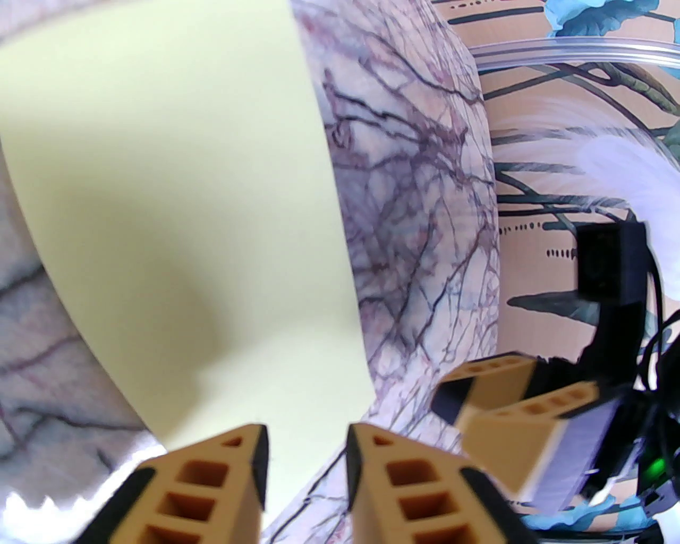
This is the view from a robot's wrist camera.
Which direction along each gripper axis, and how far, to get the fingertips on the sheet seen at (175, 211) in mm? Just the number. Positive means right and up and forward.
[-33, 50, 37]
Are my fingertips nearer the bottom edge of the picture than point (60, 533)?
no
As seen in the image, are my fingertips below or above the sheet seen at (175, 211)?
below
